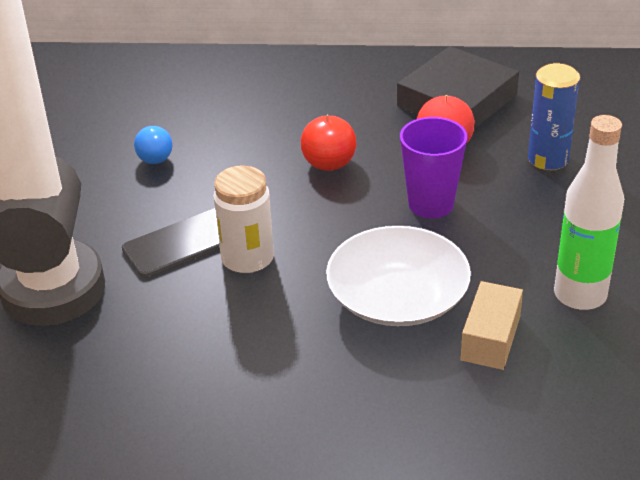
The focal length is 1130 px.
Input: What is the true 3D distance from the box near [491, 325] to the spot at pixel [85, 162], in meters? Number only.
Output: 0.62
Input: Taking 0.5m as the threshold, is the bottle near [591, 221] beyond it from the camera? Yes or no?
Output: yes
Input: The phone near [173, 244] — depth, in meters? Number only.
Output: 1.37
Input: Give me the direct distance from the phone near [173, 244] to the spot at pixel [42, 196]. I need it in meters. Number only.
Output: 0.21
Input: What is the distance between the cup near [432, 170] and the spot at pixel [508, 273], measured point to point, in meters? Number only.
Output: 0.15
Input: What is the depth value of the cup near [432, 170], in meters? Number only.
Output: 1.35
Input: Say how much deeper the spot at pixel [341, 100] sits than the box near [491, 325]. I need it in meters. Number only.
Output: 0.42
